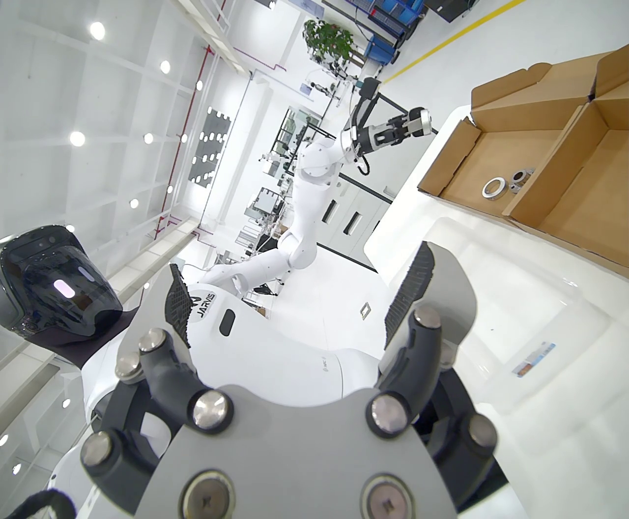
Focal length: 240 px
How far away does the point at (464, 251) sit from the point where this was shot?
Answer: The camera is 50.9 cm from the point at (464, 251).
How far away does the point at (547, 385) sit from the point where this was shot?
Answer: The camera is 28.4 cm from the point at (547, 385).
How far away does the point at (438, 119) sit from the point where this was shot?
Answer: The camera is 217.1 cm from the point at (438, 119).
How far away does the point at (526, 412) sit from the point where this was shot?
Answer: The camera is 29.4 cm from the point at (526, 412).
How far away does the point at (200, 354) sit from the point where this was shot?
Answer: The camera is 36.3 cm from the point at (200, 354).
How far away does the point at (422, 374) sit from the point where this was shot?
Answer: The camera is 6.3 cm from the point at (422, 374).
